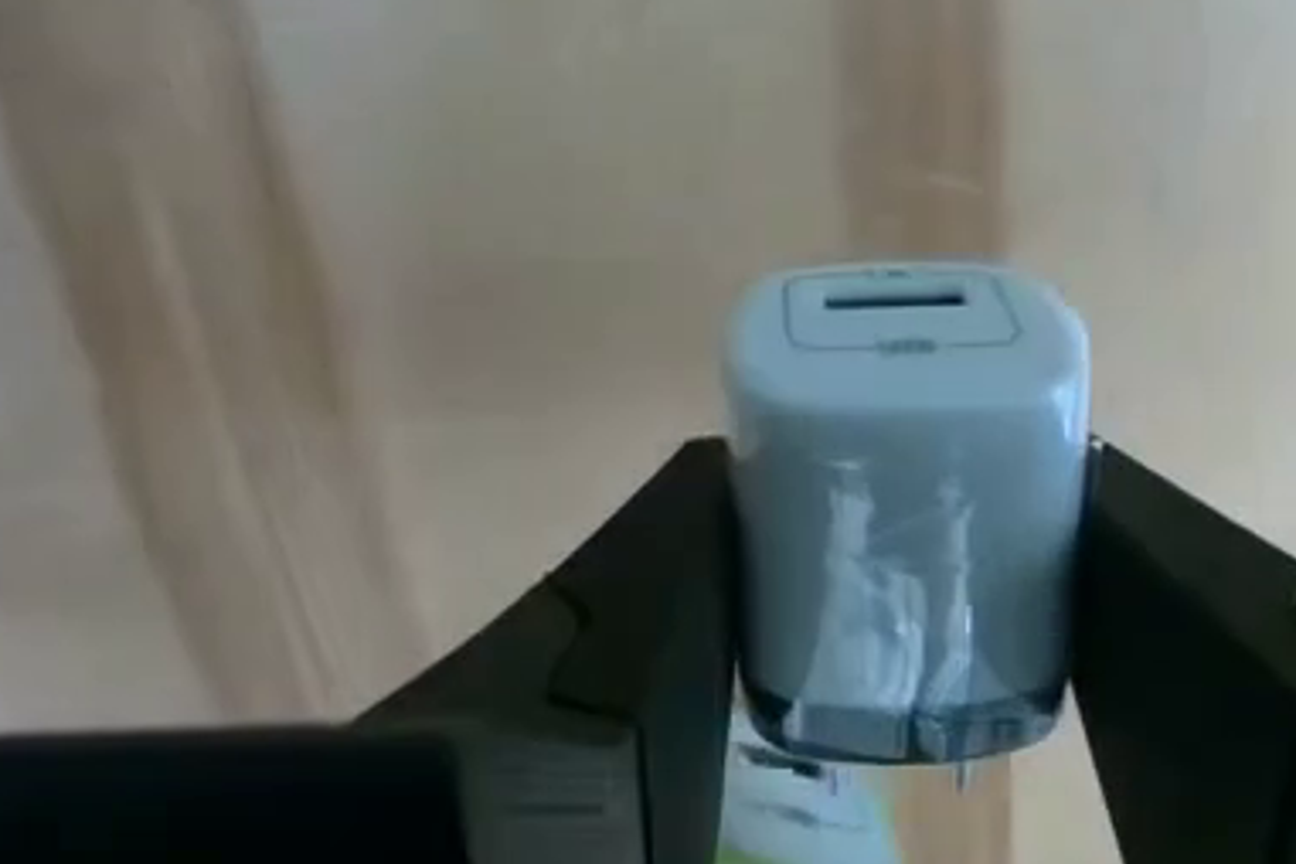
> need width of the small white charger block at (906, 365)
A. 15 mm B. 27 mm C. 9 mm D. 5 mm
B
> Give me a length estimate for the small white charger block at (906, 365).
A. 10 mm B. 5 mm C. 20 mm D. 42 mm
D
